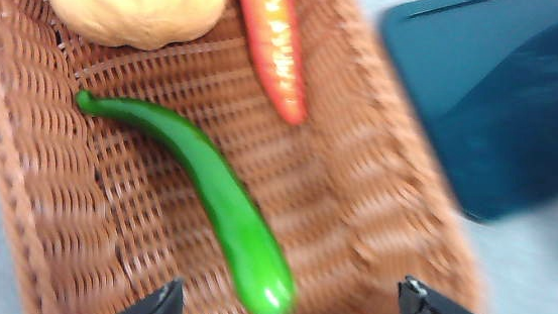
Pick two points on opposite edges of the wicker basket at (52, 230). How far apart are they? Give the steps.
True size ≈ 19.7 cm
Opposite edges: (5, 225), (419, 129)
Size in pixels = sqrt((419 - 5)^2 + (225 - 129)^2) = 425 px
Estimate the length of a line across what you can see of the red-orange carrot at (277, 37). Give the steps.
True size ≈ 3.1 cm
Opposite edges: (248, 44), (299, 33)
Size in pixels = sqrt((299 - 248)^2 + (44 - 33)^2) = 52 px
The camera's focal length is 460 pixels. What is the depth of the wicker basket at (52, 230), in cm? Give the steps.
Depth = focal length * true size / size in pixels = 460 * 19.7 / 425 = 21.3 cm
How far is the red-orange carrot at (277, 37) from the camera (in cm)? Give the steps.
Depth = focal length * true size / size in pixels = 460 * 3.1 / 52 = 27.4 cm
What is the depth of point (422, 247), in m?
0.237
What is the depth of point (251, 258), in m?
0.222
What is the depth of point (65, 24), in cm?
24.4
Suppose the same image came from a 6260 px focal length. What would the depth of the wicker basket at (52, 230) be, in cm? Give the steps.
Depth = focal length * true size / size in pixels = 6260 * 19.7 / 425 = 290.2 cm
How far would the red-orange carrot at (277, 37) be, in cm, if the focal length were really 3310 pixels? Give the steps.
Depth = focal length * true size / size in pixels = 3310 * 3.1 / 52 = 197.3 cm
